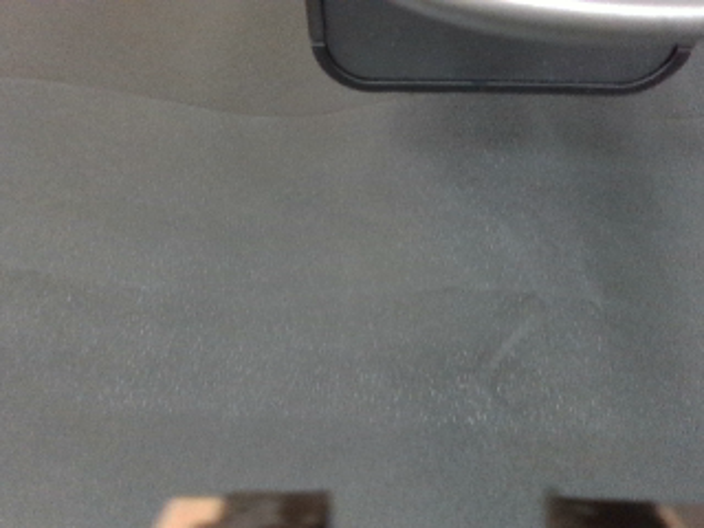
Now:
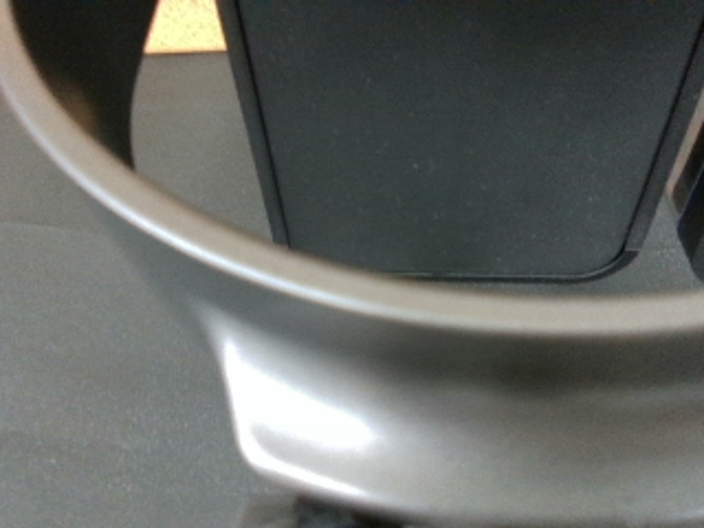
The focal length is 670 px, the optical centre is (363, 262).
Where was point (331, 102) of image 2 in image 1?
out of view
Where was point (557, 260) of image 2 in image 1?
[606, 65]
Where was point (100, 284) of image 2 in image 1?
[113, 139]
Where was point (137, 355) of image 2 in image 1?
[153, 206]
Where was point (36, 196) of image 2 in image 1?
[45, 56]
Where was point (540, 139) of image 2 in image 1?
out of view
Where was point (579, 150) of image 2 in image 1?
out of view
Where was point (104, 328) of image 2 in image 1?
[119, 180]
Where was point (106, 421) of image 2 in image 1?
[123, 264]
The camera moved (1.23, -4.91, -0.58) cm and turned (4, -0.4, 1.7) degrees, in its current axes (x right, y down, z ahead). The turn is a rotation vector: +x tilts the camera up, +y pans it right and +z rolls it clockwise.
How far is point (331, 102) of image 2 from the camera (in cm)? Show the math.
Same point in image 1: out of view, so can't triangulate
Estimated depth: about 18.2 cm
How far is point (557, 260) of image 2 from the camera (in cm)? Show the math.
Same point in image 1: (606, 65)
Lens distortion: small
With the camera's turn undone = (606, 65) rotated by (-4, 0.4, -1.7) degrees = (602, 107)
Parallax in y = 107 - 260 = -153 px
Pixels from centre = 107 - 262 = -155 px
Depth = (focal length * move down - pixels from centre * move ahead) / parallax = (670 * (-4.91) - (-155) * (-0.58)) / (-153) = (-3289.7 - 89.9) / (-153) = -3379.6 / (-153) = 22.1 cm
